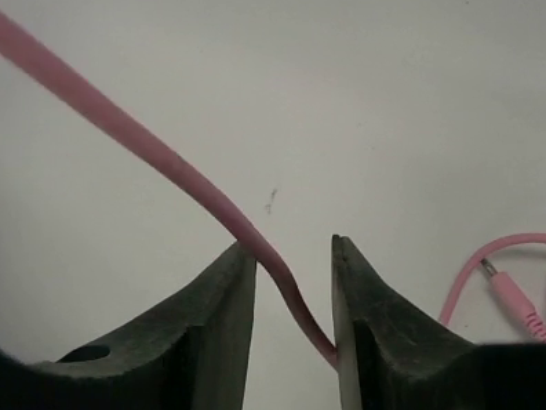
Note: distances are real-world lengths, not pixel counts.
For the log: distance between the spot at pixel (400, 76) and the spot at pixel (237, 249)?

17.0 centimeters

Please report the distance between the lens and the spot at pixel (83, 64).

43.4 centimeters

What is the direct line distance between the spot at pixel (178, 68) and the spot at pixel (433, 276)?

22.5 centimeters

Is the spot at pixel (178, 68) nearer the camera than the spot at pixel (532, 177), or is it the reverse?

the spot at pixel (532, 177)

